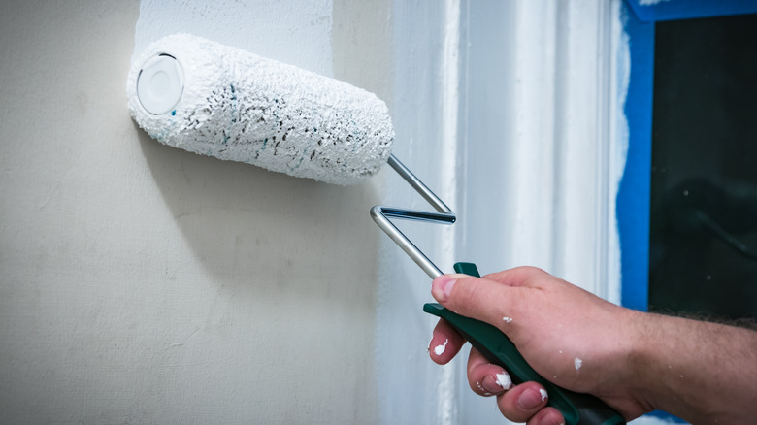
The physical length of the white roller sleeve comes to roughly 18 centimeters.
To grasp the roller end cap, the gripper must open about 4 centimeters.
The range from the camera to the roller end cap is 43 centimeters.
